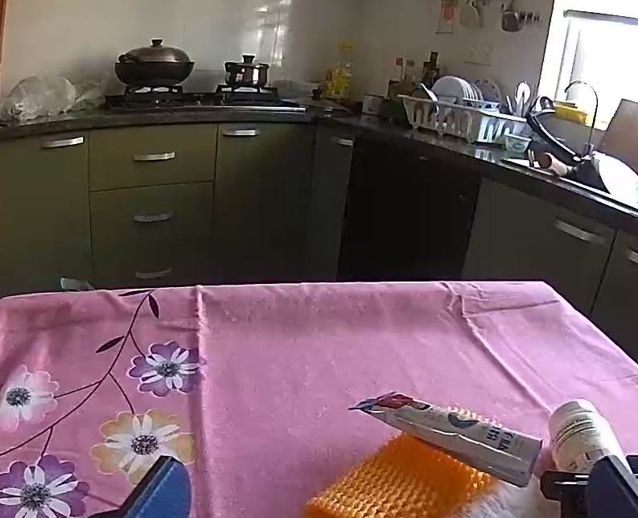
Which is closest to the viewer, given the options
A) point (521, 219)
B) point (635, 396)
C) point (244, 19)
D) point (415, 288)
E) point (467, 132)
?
point (635, 396)

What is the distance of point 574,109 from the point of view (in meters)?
1.472

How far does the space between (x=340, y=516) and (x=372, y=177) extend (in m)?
1.451

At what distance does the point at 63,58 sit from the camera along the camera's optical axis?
1.785 metres

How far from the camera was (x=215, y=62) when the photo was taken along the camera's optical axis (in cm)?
211.9

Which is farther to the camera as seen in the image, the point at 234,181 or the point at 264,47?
the point at 264,47

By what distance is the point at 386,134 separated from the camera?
1.536 meters

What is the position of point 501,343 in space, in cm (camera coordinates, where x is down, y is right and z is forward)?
(8.2, 18.1, 46.4)

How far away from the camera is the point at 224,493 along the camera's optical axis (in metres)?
0.268

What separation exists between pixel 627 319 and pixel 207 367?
86.3cm

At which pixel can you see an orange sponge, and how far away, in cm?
[396,498], 24.1 cm

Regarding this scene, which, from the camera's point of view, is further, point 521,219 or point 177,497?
point 521,219

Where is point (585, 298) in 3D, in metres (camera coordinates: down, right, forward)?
(0.074, 0.573, 0.960)

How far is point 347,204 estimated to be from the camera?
177.3 cm

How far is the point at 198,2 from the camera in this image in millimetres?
1978

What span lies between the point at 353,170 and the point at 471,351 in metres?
1.328

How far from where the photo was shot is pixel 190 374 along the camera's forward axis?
379 millimetres

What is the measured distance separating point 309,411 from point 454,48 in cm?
197.4
